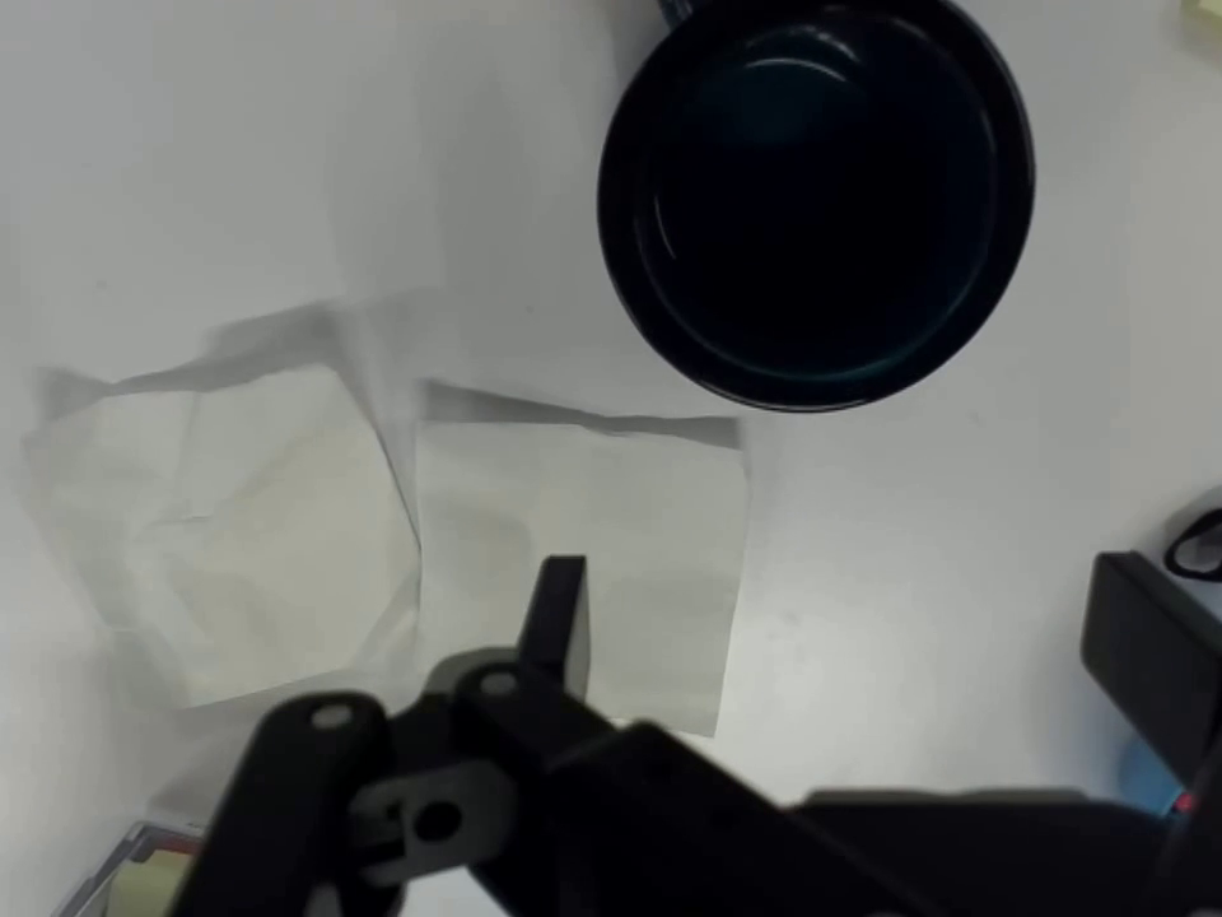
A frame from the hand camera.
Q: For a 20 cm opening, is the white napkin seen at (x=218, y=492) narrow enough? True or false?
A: True
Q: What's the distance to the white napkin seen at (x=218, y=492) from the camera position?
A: 34.0 cm
